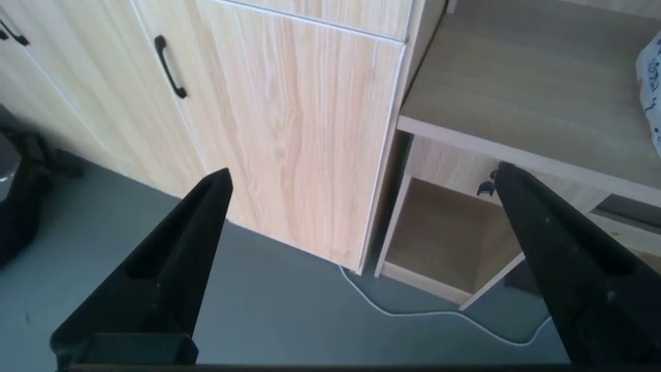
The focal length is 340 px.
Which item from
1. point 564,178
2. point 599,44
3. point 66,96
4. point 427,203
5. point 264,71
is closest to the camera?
point 564,178

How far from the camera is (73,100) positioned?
851 mm

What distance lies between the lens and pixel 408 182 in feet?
2.14

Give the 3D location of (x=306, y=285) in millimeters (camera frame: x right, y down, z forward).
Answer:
(-81, 271, 1070)

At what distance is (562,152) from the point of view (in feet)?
1.54

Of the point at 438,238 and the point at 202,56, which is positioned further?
the point at 438,238

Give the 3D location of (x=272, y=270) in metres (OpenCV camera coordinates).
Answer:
(-0.192, 0.228, 1.095)

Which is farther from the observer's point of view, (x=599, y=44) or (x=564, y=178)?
(x=599, y=44)

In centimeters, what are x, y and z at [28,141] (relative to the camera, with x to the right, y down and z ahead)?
(-108.8, -21.4, 120.8)

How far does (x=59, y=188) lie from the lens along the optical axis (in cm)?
125.4

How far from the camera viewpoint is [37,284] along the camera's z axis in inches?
41.71

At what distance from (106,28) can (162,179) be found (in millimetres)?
505

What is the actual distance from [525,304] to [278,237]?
0.79 m

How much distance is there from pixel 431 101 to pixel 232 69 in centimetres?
32.3

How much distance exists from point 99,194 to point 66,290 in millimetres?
357

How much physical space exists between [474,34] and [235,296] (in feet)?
3.02

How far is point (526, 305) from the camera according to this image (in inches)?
41.89

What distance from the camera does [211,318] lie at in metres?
1.00

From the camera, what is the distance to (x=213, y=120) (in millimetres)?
683

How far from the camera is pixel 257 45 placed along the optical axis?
499mm

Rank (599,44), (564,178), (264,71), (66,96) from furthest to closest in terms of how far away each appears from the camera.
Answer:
(66,96)
(599,44)
(264,71)
(564,178)

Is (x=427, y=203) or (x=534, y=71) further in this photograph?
(x=427, y=203)

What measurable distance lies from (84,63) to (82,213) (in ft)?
2.30
